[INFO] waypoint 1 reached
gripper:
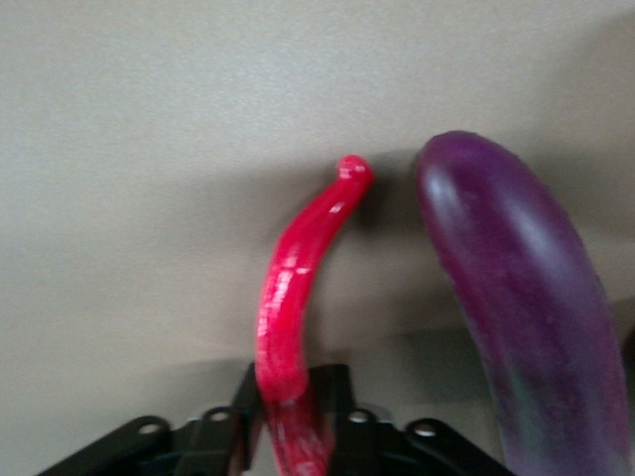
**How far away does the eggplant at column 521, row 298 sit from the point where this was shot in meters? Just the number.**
0.108

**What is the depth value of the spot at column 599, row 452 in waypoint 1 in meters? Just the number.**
0.118

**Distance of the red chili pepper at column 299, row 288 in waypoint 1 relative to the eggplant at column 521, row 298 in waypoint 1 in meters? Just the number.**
0.069

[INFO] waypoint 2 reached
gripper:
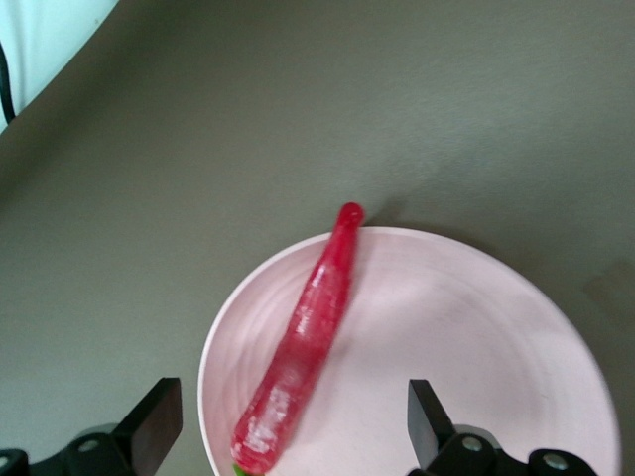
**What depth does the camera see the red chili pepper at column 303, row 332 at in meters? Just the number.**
0.187

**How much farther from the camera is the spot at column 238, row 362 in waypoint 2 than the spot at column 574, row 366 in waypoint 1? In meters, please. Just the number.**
0.104

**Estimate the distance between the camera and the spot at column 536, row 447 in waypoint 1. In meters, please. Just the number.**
0.124

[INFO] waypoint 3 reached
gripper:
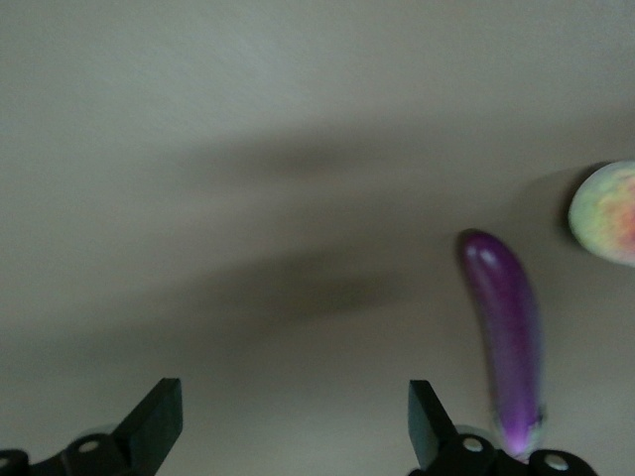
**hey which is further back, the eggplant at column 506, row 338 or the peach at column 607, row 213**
eggplant

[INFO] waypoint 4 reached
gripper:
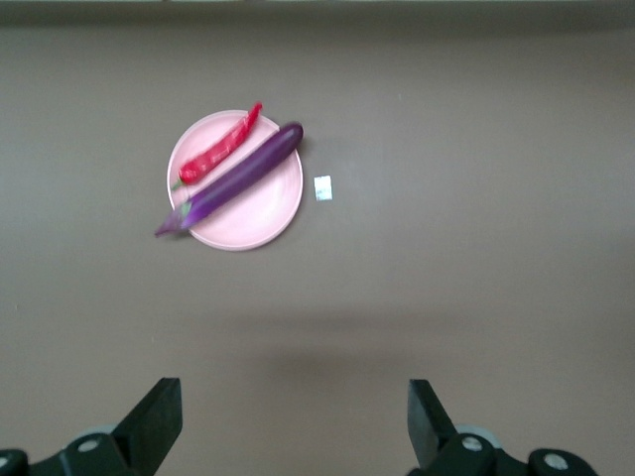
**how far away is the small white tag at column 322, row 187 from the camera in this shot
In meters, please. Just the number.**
0.575

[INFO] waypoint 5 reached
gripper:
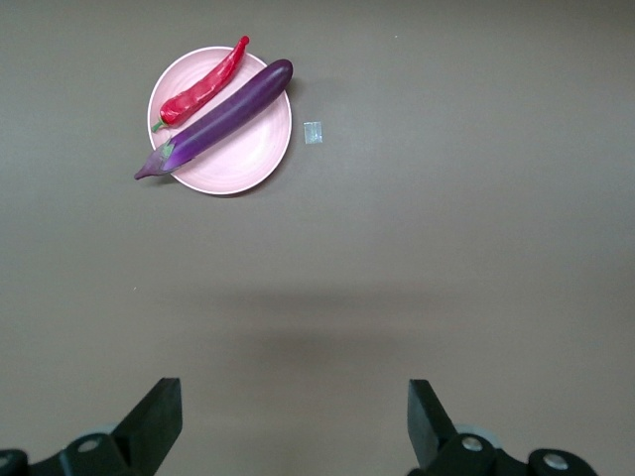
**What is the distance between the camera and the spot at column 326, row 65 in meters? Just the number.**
0.538

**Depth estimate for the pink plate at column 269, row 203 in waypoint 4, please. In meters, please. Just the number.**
0.575

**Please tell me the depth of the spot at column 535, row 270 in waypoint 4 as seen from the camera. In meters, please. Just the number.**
0.560

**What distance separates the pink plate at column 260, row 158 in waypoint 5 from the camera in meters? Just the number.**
0.545

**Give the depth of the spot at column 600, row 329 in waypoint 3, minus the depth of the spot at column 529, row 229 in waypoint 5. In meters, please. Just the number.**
-0.207

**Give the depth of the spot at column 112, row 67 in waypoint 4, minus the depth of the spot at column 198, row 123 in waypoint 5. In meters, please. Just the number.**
0.086

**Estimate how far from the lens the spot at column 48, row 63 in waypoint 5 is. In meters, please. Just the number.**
0.548

